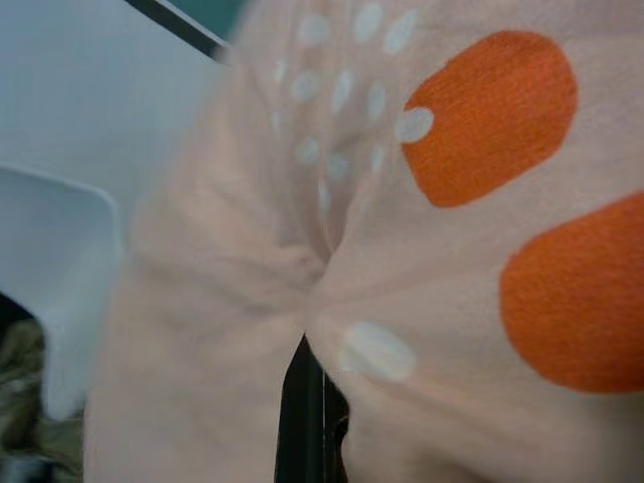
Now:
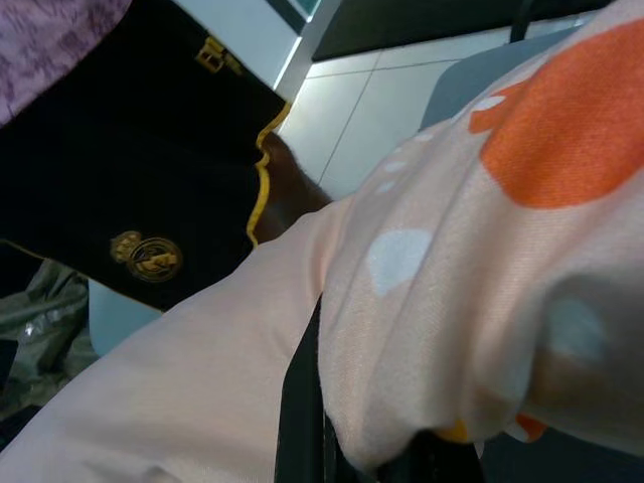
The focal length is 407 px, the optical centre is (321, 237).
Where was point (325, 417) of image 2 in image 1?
moved
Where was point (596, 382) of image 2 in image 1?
out of view
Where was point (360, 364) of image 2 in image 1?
moved
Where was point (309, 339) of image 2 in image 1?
on the gripper
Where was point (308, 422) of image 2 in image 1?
on the gripper
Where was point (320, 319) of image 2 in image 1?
on the gripper
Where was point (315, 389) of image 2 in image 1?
on the gripper
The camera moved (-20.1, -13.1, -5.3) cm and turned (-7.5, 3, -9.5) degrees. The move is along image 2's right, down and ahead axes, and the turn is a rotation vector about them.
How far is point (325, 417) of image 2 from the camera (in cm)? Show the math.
Same point in image 1: it moved, so can't triangulate
Depth ≈ 6.5 cm
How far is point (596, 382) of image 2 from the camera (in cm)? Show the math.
Same point in image 1: out of view, so can't triangulate
Depth ≈ 6.5 cm
